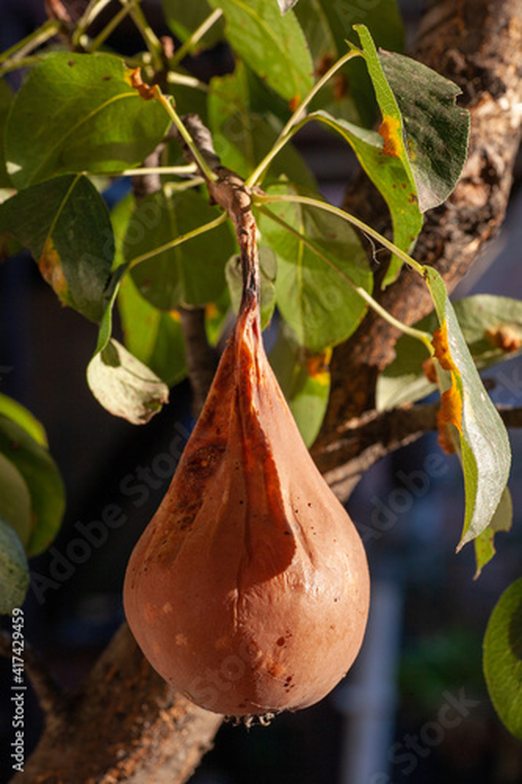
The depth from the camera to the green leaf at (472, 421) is 0.28 meters.
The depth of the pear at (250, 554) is 0.28 meters.
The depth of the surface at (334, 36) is 0.42 meters.
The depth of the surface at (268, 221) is 0.38 meters.
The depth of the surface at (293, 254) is 0.39 meters.
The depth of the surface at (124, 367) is 0.34 meters.
